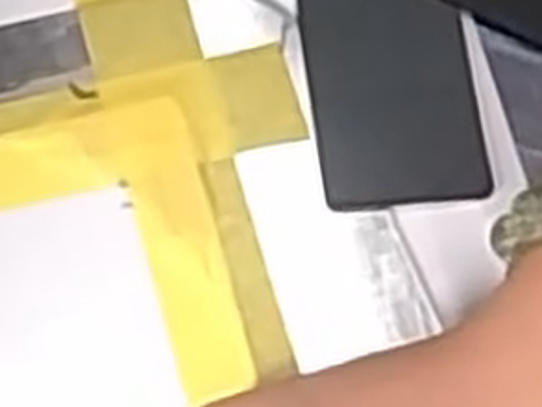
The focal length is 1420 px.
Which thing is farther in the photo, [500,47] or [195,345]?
[500,47]

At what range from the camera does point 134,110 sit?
303 millimetres

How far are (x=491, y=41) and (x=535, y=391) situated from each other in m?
0.100

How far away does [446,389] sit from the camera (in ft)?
0.793

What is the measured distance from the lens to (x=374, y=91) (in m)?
0.311

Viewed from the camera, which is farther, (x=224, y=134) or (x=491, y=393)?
(x=224, y=134)

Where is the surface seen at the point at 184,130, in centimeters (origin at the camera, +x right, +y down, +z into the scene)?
(-1.9, -1.6, 30.3)

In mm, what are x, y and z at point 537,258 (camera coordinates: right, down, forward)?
(46, 10, 257)

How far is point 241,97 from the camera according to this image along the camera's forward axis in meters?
0.308

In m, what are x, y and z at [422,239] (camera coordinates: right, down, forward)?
(0.031, 0.008, 0.302)

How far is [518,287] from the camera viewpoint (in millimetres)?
252

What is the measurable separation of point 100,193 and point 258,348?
0.153 feet

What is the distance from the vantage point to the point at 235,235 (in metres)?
0.297

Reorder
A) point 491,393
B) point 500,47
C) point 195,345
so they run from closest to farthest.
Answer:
point 491,393 < point 195,345 < point 500,47

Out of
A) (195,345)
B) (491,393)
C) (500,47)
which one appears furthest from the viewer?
(500,47)

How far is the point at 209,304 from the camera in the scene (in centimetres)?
29.2

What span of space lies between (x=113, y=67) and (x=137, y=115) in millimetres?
13

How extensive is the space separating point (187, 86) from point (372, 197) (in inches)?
1.81

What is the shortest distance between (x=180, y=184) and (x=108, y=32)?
0.039 metres

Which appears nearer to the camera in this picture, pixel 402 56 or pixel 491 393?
pixel 491 393

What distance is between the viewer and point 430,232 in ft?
0.990

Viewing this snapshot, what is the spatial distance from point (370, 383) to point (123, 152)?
85 mm

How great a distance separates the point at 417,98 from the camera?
0.312 m
